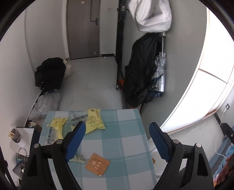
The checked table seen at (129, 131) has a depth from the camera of 322 mm.
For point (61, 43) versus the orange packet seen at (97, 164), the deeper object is point (61, 43).
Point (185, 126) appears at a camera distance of 656 mm.
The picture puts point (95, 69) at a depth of 1604 mm.
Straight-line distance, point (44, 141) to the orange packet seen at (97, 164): 234 mm.
